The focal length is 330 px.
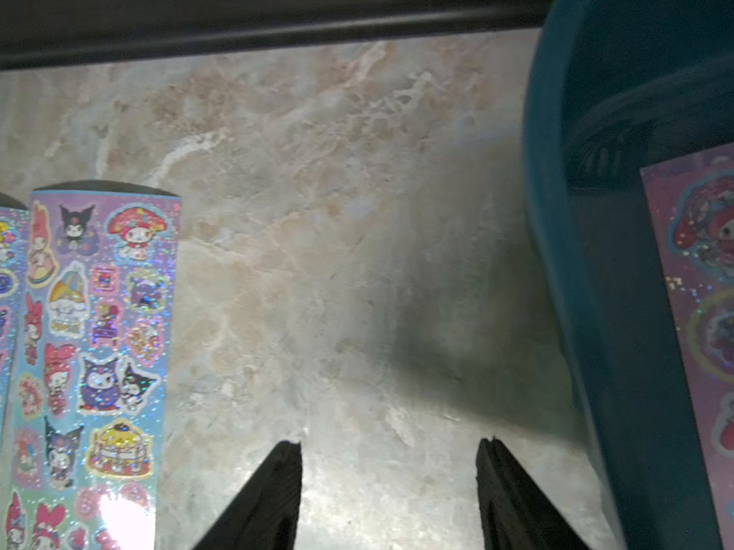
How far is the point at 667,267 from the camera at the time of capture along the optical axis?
0.336 feet

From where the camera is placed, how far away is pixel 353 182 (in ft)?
0.43

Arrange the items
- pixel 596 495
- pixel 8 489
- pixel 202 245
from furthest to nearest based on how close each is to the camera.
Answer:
pixel 8 489 > pixel 202 245 > pixel 596 495

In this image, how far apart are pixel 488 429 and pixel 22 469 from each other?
21.5 cm

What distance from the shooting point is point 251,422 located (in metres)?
0.14

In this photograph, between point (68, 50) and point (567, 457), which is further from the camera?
point (68, 50)

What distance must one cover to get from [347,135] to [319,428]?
0.359 ft

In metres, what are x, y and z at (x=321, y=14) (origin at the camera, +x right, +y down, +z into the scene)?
(-0.018, -0.097, 0.133)

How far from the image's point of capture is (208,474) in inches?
5.81

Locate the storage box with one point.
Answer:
(620,332)

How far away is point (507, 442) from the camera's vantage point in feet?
0.39

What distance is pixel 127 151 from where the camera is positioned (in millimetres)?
156

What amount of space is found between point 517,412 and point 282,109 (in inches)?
5.58

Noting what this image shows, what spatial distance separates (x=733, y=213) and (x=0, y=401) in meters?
0.31

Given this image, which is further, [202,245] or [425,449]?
[202,245]

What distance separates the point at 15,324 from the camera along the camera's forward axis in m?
0.17

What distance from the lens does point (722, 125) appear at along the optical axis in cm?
9.8

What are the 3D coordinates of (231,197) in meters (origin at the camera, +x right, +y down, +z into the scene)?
(-0.057, -0.031, 0.144)
